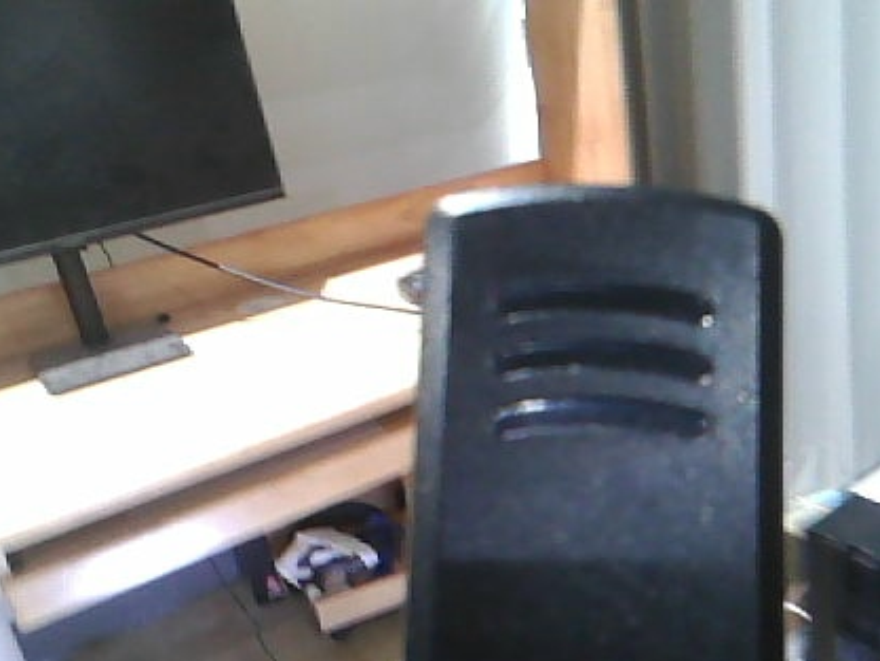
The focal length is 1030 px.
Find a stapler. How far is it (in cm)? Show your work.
Location: (591, 592)
Edges: (408, 600), (779, 600)
Size in the image = 779 - 408 = 371 px
True size: about 3.5 cm
Distance = focal length * true size / size in the image = 1030 * 3.5 / 371 = 9.7 cm
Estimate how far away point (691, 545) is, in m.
0.094
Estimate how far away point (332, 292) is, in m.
1.453
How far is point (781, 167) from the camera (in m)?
1.842
